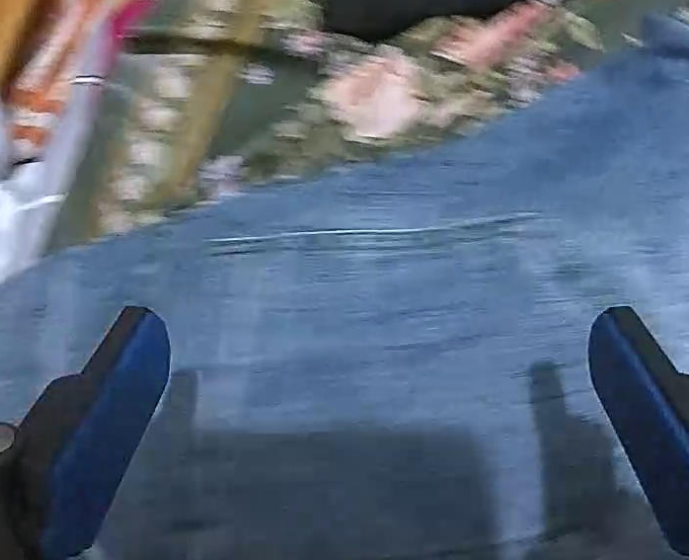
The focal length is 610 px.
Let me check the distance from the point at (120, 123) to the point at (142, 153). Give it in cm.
2 cm
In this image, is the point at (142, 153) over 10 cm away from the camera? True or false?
true
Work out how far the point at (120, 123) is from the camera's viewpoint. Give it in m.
0.28 m
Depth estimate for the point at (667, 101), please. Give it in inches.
7 in
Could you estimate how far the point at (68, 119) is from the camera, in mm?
317 mm
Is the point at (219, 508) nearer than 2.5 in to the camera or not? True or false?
false
